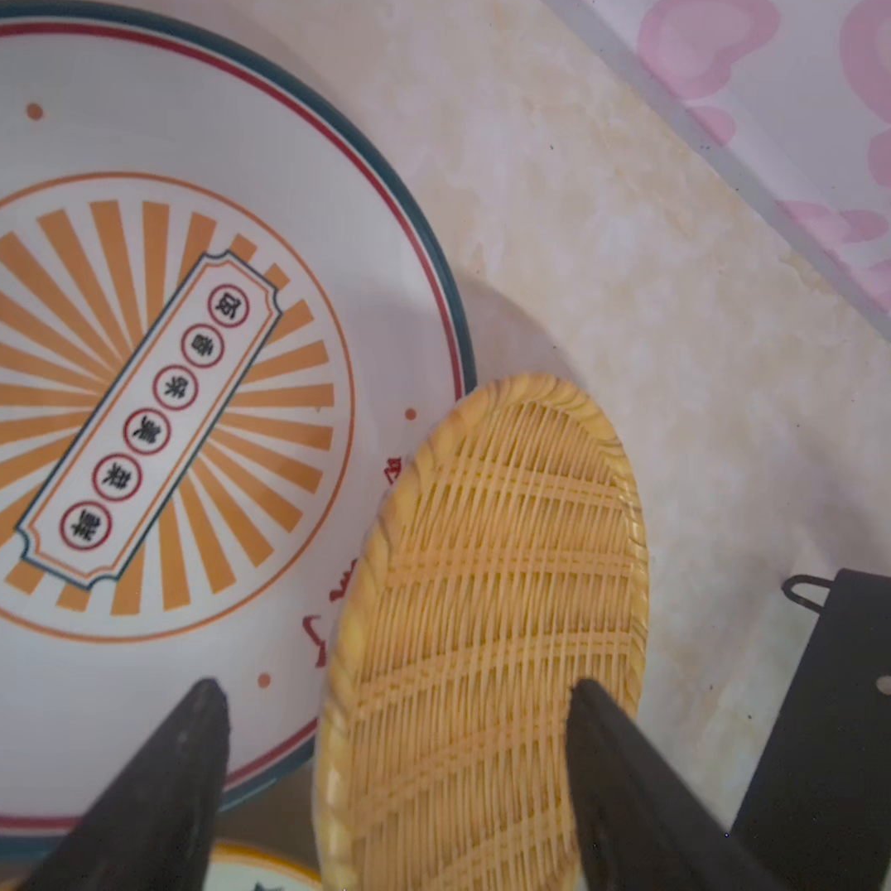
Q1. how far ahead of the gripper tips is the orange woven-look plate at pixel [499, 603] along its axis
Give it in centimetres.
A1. Looks like 8.5 cm.

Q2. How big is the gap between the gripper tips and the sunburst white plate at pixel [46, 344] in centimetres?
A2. Around 12.5 cm, I'd say.

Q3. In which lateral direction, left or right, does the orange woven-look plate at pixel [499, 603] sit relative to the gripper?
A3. My answer: right.

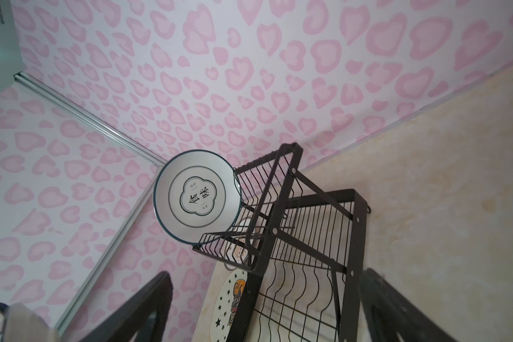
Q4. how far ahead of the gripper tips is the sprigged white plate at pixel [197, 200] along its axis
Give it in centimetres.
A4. Looks like 30.8 cm.

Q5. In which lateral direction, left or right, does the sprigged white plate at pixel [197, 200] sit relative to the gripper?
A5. My answer: left.

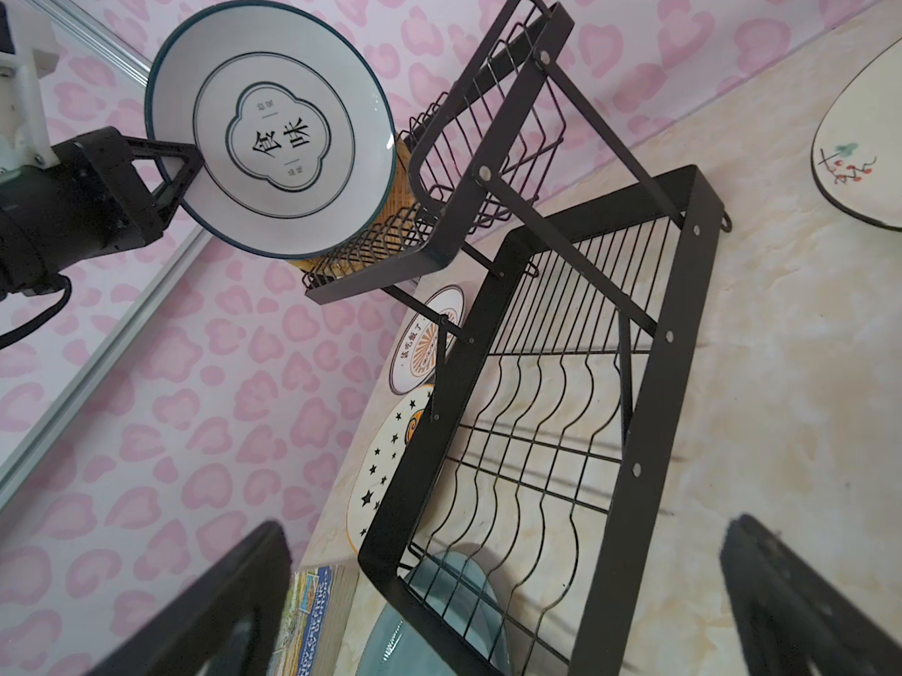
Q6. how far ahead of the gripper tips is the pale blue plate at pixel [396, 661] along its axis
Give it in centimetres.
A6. Looks like 16.8 cm.

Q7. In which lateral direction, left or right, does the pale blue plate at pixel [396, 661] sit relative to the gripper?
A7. My answer: left.

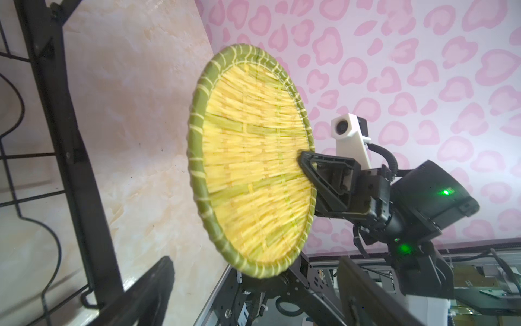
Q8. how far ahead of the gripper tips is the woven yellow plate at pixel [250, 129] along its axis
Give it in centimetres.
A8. Looks like 8.9 cm.

